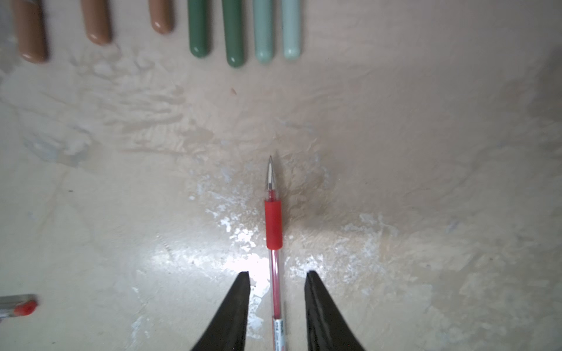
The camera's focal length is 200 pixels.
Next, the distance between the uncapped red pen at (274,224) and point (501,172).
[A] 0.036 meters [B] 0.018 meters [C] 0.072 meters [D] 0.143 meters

[D]

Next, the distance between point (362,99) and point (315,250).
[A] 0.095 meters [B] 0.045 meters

[A]

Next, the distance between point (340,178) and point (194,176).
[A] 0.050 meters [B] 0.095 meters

[B]

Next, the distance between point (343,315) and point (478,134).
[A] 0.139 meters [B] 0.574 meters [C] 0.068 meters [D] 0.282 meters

[A]

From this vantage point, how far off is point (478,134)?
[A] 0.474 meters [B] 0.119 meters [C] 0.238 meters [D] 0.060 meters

[B]

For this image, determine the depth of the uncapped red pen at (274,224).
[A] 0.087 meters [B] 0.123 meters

[B]

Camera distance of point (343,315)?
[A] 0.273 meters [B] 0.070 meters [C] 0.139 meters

[C]

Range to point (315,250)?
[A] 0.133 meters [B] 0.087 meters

[A]

